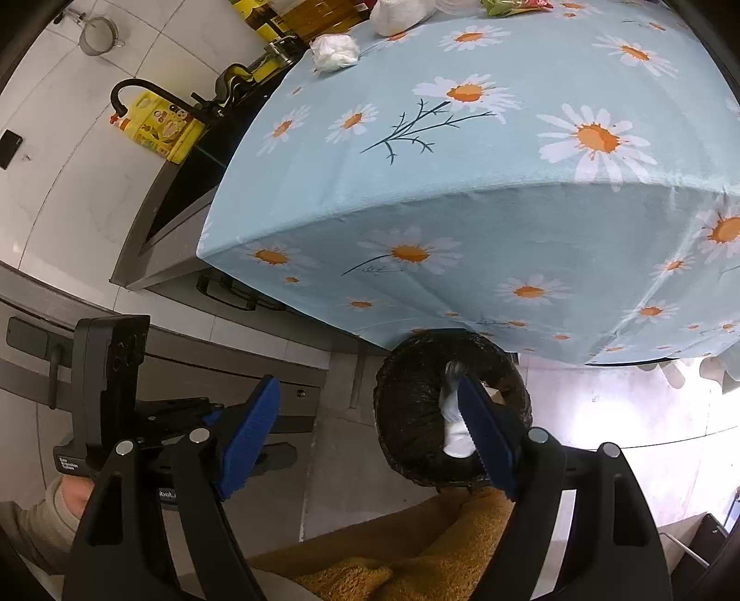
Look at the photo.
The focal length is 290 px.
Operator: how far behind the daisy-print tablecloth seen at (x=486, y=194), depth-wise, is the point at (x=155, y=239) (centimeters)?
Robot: 28.8
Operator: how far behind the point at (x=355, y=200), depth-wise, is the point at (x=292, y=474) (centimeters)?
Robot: 83.2
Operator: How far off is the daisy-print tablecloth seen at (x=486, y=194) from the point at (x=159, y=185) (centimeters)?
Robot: 75.3
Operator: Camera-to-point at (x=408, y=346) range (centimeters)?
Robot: 43.9
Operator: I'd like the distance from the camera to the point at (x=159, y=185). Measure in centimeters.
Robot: 52.3
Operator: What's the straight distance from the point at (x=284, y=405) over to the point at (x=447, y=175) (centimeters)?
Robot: 100.5
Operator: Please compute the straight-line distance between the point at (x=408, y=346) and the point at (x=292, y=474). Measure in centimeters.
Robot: 87.8
